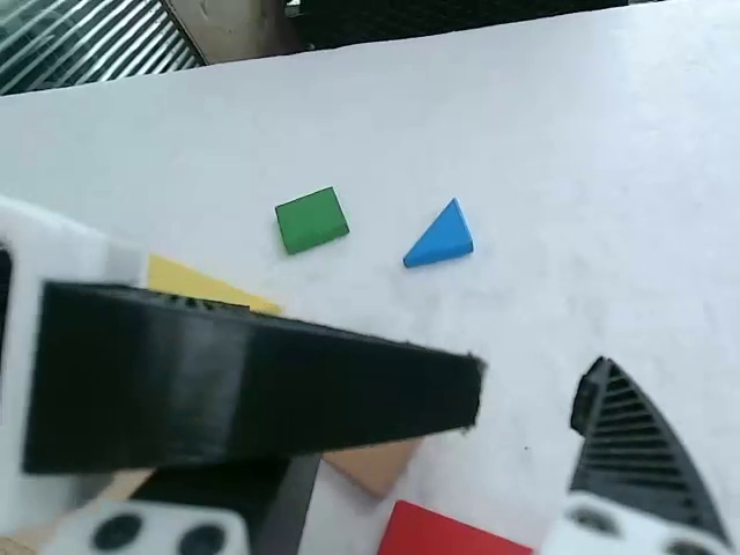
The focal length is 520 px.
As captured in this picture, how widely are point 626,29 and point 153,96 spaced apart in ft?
1.192

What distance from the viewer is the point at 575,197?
260mm

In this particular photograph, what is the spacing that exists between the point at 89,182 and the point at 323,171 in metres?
0.189

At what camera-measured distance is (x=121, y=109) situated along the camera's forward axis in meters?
0.449

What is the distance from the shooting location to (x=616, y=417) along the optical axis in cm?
9.9

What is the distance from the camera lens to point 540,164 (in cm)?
28.0

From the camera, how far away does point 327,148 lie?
33.9cm

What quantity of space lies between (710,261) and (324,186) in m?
0.200

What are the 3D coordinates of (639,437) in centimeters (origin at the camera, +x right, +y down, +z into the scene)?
(4.9, 3.0, 9.3)

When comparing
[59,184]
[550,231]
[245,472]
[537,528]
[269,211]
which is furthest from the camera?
[59,184]

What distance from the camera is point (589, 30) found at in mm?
346

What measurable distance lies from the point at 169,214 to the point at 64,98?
250 millimetres

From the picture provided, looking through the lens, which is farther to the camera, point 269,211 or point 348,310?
point 269,211

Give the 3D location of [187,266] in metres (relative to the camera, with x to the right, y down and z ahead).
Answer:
(-0.102, -0.002, 0.306)

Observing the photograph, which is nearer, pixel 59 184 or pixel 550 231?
pixel 550 231

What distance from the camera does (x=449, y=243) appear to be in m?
0.253

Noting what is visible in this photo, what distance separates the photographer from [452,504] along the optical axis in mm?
184

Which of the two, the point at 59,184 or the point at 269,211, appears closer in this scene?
the point at 269,211

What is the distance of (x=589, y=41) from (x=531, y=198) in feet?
0.478

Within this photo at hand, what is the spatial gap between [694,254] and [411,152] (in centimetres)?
15.9

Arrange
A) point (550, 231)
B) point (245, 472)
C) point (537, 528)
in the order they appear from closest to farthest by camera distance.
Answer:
1. point (245, 472)
2. point (537, 528)
3. point (550, 231)

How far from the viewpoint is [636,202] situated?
248mm

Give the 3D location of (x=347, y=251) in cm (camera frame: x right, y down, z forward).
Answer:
(-0.8, -1.0, 27.9)
